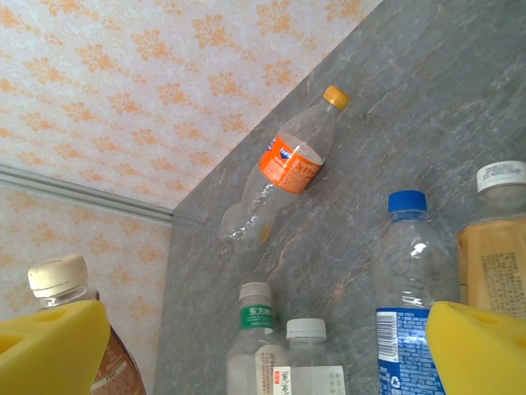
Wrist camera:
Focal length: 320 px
1. Straight-line distance, gripper fingertips to the brown-label bottle seen at column 117, row 378?
187 millimeters
